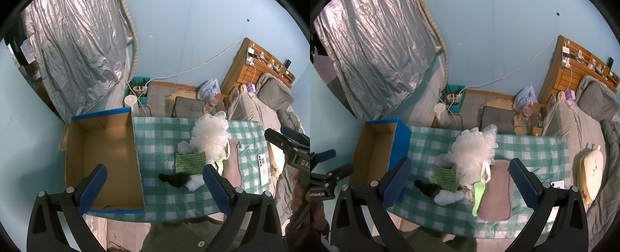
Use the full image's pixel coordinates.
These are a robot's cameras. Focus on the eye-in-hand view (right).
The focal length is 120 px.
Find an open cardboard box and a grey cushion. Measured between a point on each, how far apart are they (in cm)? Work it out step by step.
Open cardboard box: pixel (374, 146), depth ~ 48.0 cm
Grey cushion: pixel (498, 118), depth ~ 99.3 cm
Difference in the image plane ~ 77.8 cm
Depth difference = 99.3 - 48.0 = 51.3 cm
Straight-line distance = sqrt(difference in the image plane**2 + depth difference**2) = sqrt(77.8**2 + 51.3**2) = 93.2 cm
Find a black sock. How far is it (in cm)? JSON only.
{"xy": [427, 188], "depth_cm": 33.4}
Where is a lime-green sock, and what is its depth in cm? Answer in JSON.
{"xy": [478, 196], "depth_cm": 31.6}
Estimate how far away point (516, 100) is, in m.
1.237
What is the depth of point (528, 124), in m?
1.123
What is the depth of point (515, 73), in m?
1.083
